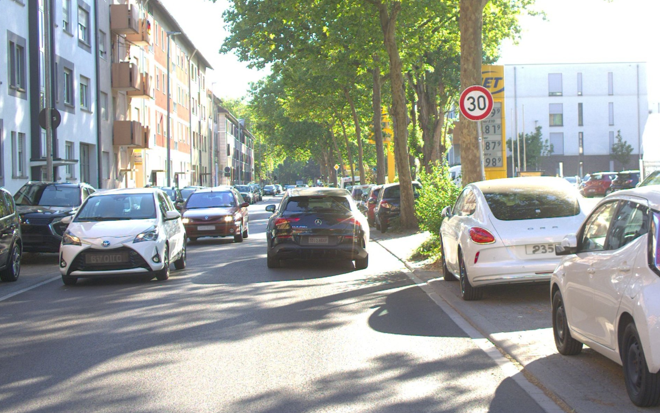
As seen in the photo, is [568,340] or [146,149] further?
[146,149]

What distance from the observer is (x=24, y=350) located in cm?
1185

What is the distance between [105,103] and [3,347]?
40397 millimetres

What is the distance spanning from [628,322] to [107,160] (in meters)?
45.2

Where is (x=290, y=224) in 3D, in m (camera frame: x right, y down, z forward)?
(-0.66, 0.30, 19.96)

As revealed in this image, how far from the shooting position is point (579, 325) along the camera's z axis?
32.6ft

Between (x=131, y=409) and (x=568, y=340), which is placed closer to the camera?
(x=131, y=409)

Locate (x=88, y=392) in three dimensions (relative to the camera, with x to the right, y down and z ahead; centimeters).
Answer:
(-190, 145, 934)

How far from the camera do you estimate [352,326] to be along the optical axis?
13276 mm

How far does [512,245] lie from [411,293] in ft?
10.2

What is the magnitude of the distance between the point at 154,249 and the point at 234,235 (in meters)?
12.2

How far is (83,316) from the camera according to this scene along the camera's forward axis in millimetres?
14945

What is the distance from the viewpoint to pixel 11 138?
36045mm

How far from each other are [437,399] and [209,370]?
2.24 meters

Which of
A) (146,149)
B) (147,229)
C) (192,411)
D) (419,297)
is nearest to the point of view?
(192,411)

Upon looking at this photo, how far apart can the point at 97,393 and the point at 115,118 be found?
1821 inches

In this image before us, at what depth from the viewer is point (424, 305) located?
1551 centimetres

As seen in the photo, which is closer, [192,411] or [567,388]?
[192,411]

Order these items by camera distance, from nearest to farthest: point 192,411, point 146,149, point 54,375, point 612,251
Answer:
point 192,411 < point 612,251 < point 54,375 < point 146,149

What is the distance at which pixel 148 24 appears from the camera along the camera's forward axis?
57317 millimetres

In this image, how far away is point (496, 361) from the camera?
35.4ft

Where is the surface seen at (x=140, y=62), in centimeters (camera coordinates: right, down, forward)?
(-997, -750, 6257)

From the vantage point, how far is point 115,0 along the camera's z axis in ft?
181
